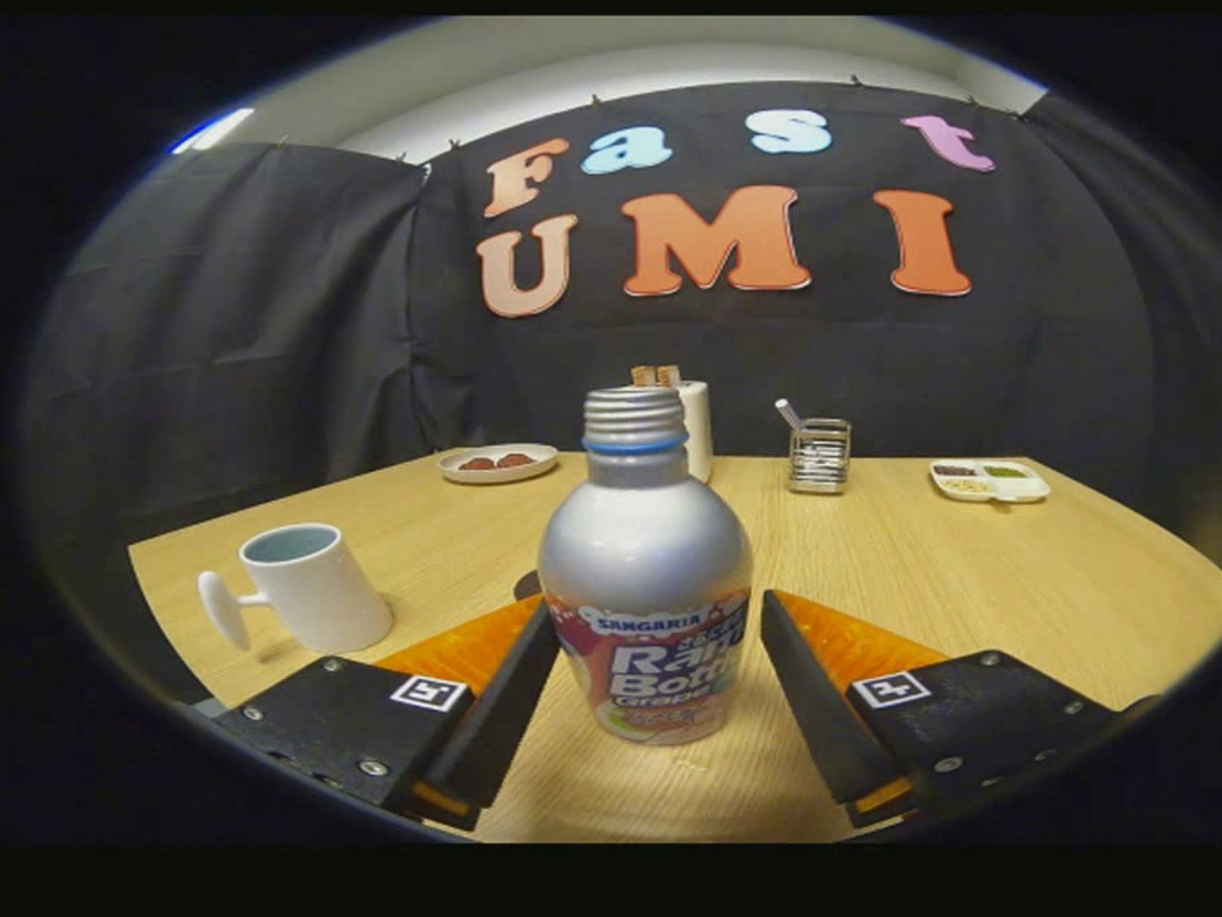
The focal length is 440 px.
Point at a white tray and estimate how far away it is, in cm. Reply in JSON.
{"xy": [991, 480], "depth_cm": 49.6}
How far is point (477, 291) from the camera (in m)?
1.037
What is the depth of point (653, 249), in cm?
84.9
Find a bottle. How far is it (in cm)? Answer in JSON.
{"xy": [644, 568], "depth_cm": 11.7}
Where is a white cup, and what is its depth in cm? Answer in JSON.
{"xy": [311, 589], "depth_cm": 21.0}
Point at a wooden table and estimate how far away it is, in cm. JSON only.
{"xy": [988, 580], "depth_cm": 27.4}
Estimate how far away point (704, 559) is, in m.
0.122
